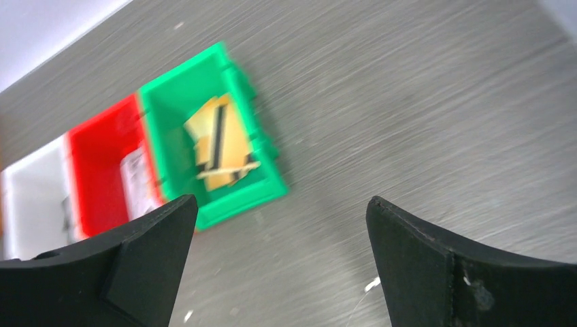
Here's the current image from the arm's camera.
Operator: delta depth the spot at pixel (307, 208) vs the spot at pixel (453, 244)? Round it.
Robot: 0.26 m
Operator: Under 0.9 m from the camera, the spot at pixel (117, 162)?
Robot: Yes
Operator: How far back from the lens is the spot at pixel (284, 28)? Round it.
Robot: 0.39 m
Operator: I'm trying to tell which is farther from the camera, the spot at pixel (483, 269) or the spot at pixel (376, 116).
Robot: The spot at pixel (376, 116)
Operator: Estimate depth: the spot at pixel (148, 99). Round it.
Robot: 0.35 m
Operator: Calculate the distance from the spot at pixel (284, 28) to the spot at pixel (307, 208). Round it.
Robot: 0.24 m
